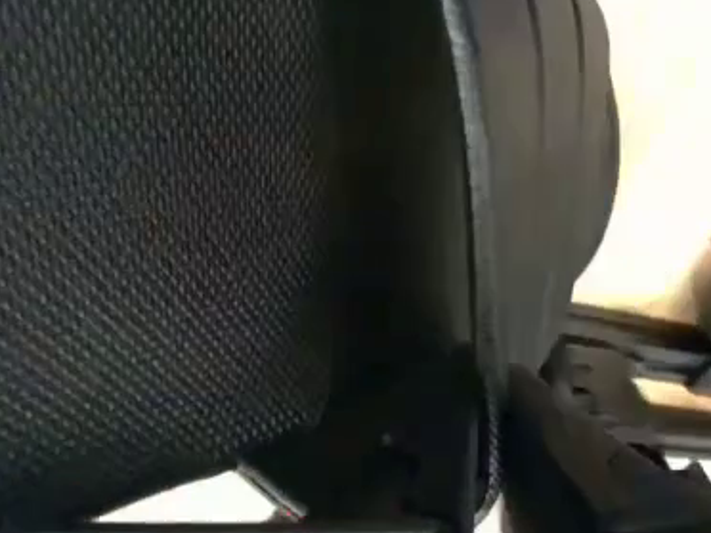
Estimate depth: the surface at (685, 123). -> Approximately 0.225 m.
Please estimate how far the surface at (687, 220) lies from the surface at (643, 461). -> Best guess: 0.221 m.
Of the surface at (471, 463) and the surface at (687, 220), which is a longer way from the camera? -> The surface at (687, 220) lies farther out.
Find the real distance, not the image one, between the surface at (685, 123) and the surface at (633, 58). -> approx 0.037 m
